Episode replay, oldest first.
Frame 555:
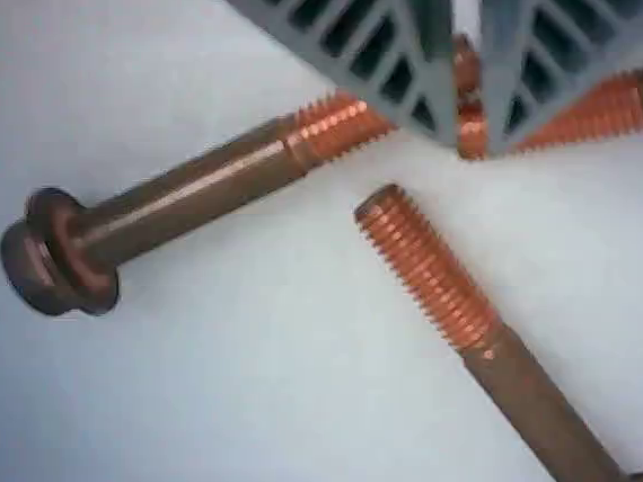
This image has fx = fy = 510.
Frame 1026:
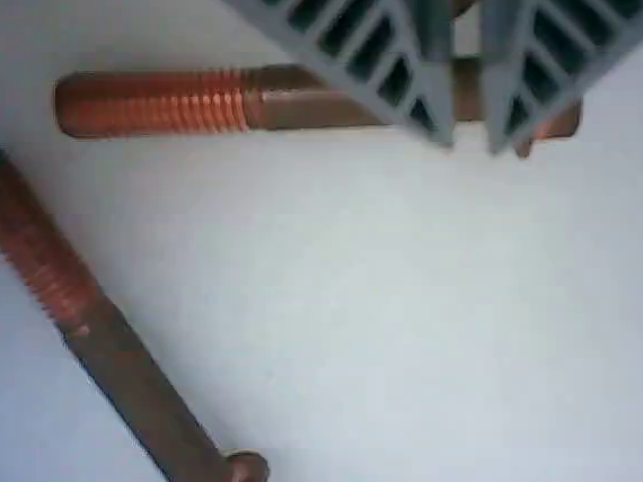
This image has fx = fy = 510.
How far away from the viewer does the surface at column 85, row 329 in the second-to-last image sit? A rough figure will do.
15 centimetres
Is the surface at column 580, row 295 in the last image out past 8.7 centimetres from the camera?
Yes
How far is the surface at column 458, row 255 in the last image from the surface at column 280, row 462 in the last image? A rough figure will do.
8 centimetres
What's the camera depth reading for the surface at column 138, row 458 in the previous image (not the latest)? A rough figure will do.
14 centimetres
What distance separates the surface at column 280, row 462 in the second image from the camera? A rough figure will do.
15 centimetres
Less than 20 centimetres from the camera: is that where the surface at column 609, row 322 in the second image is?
Yes
